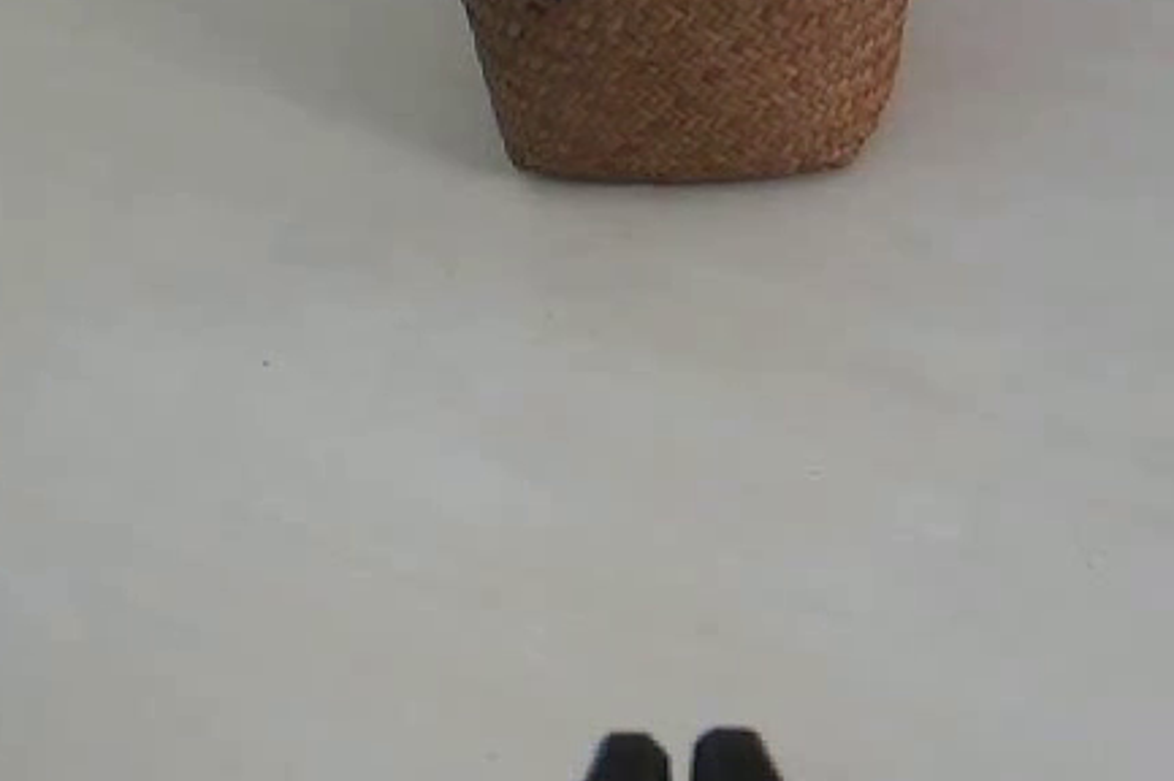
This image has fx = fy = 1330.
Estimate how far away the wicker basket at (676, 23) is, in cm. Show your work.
Physical span ≈ 18.1 cm
Opposite edges: (473, 27), (901, 27)
Span in pixels = 901 - 473 = 428 px
Distance from the camera = focal length * physical span / span in pixels = 1330 * 18.1 / 428 = 56.2 cm
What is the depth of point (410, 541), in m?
0.478
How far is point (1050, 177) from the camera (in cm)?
58.4
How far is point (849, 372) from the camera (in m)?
0.516
